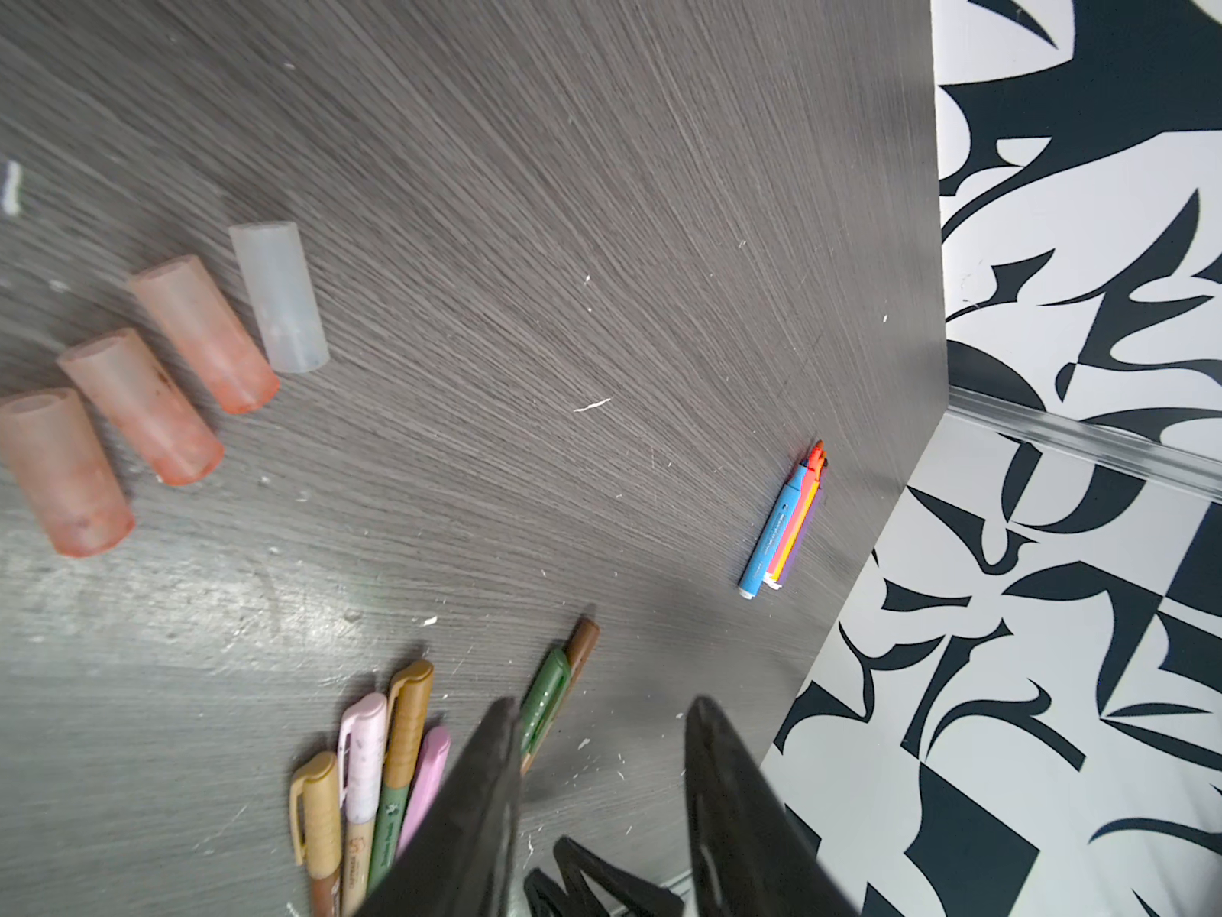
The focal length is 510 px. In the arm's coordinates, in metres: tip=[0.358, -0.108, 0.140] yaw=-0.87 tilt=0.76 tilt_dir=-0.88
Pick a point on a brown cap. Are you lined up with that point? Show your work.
Brown cap: at (39, 425)
Where the gripper would land if lowered vertically: (343, 472)
Error right in the picture ≈ -0.061 m
Error up in the picture ≈ 0.041 m
Picture right, in the arm's axes = (cos(yaw), sin(yaw)) = (cos(-0.87), sin(-0.87)) = (0.645, -0.764)
Picture up, in the arm's axes = (-sin(yaw), cos(yaw)) = (0.764, 0.645)
Move = error right * picture right + error up * picture up = -0.061 * (0.645, -0.764) + 0.041 * (0.764, 0.645) = (-0.008, 0.073) m
Goal = tip + move = (0.358, -0.108) + (-0.008, 0.073) = (0.350, -0.035) m
Distance to move = sqrt((-0.008)^2 + 0.073^2) = 0.073 m
Lined up (within 0.02 m)? 0.073 >= 0.02, so no
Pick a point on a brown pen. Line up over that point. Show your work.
Brown pen: at (583, 638)
Where the gripper would land if lowered vertically: (343, 472)
Error right in the picture ≈ 0.099 m
Error up in the picture ≈ -0.140 m
Picture right, in the arm's axes = (cos(yaw), sin(yaw)) = (cos(-0.87), sin(-0.87)) = (0.645, -0.764)
Picture up, in the arm's axes = (-sin(yaw), cos(yaw)) = (0.764, 0.645)
Move = error right * picture right + error up * picture up = 0.099 * (0.645, -0.764) + (-0.140) * (0.764, 0.645) = (-0.043, -0.166) m
Goal = tip + move = (0.358, -0.108) + (-0.043, -0.166) = (0.315, -0.274) m
Distance to move = sqrt((-0.043)^2 + (-0.166)^2) = 0.171 m
Lined up before moving (within 0.02 m)? 0.171 >= 0.02, so no
